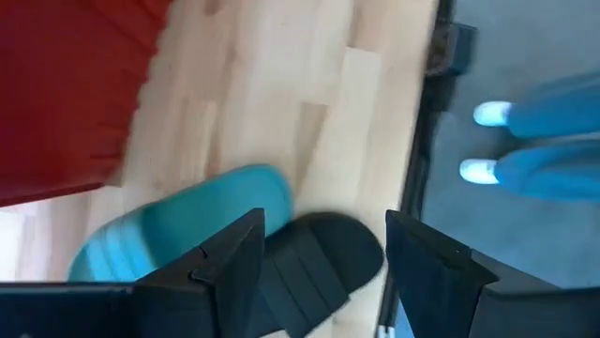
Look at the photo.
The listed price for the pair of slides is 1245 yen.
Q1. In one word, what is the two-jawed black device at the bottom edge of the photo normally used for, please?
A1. Gripping

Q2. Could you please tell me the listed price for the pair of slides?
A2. The listed price is 1245 yen.

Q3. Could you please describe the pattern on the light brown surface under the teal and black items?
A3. It has a wood pattern made up of strips in lighter and darker tan shades.

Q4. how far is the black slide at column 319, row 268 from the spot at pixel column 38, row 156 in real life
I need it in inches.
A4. 10.1 in

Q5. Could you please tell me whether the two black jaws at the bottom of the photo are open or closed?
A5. Open, held apart

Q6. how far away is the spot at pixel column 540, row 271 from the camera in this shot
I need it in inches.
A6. 50.7 in

